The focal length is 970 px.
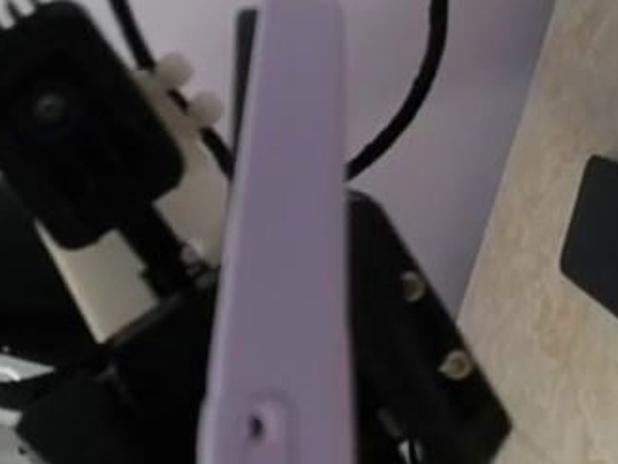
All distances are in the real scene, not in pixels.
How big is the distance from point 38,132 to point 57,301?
0.105 meters

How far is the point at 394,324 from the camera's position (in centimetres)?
17.8

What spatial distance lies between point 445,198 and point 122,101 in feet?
2.073

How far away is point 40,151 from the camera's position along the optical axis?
0.648ft

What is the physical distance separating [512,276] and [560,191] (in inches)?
3.46

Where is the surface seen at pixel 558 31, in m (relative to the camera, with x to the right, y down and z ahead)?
(0.182, -0.145, 0.685)

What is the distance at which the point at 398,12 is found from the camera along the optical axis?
2.473 ft

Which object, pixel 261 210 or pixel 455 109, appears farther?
pixel 455 109

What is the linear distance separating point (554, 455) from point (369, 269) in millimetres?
370

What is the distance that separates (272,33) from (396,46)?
659 millimetres

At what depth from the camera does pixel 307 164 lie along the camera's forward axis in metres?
0.101

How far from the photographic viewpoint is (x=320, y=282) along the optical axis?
8.9cm

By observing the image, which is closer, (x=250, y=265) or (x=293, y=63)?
(x=250, y=265)

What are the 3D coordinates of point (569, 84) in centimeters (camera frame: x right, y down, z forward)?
(17.5, -9.8, 63.5)

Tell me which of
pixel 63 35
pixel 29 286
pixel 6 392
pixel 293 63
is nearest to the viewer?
pixel 293 63

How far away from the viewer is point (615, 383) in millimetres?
467

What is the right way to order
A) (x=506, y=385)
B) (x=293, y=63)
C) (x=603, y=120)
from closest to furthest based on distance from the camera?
(x=293, y=63) → (x=603, y=120) → (x=506, y=385)

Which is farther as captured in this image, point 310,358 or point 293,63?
point 293,63

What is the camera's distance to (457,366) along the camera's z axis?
0.212 metres

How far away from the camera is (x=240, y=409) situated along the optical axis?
0.077 meters

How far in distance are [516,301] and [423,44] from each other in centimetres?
23.1

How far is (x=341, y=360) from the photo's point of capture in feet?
0.273

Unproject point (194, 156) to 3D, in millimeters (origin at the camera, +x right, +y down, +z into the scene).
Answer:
(-27, -18, 228)
